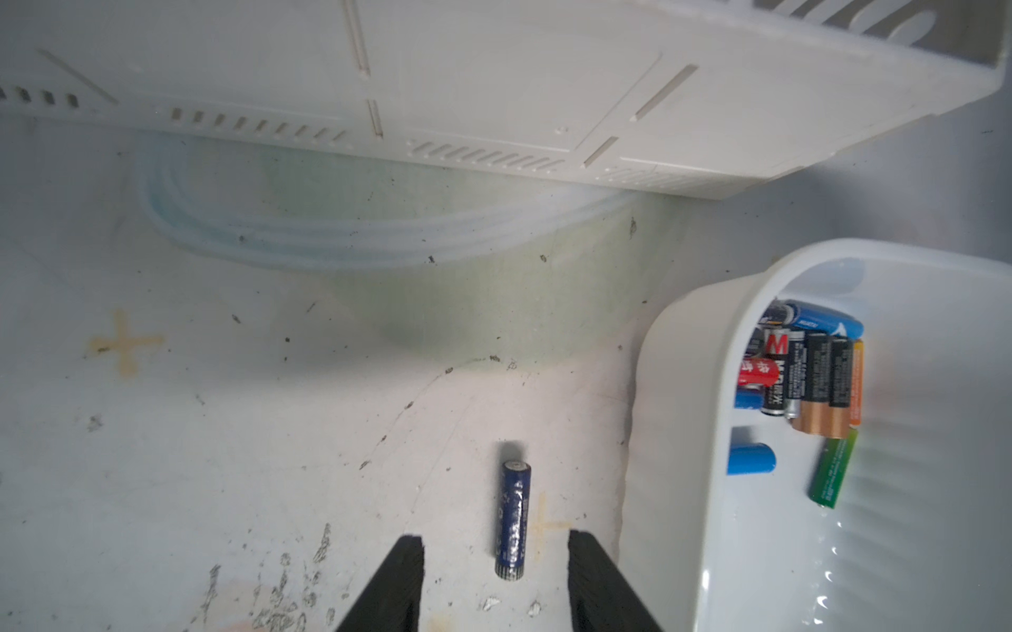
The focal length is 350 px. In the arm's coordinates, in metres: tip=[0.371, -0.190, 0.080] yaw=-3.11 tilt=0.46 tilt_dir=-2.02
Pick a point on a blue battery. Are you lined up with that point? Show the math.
Blue battery: at (512, 520)
Where the gripper would land: (463, 444)
Error right in the image ≈ 0.020 m
Error up in the image ≈ -0.030 m
Image right, in the arm's axes = (cos(yaw), sin(yaw)) = (cos(-3.11), sin(-3.11)) = (-1.000, -0.032)
Image up, in the arm's axes = (-sin(yaw), cos(yaw)) = (0.032, -1.000)
Move = error right × image right + error up × image up = 0.020 × (-1.000, -0.032) + (-0.030) × (0.032, -1.000) = (-0.021, 0.029) m
Target = tip + move = (0.371, -0.190) + (-0.021, 0.029) = (0.350, -0.161) m
Distance to move = √((-0.021)² + 0.029²) = 0.036 m
Lined up (within 0.02 m)? 0.036 ≥ 0.02, so no
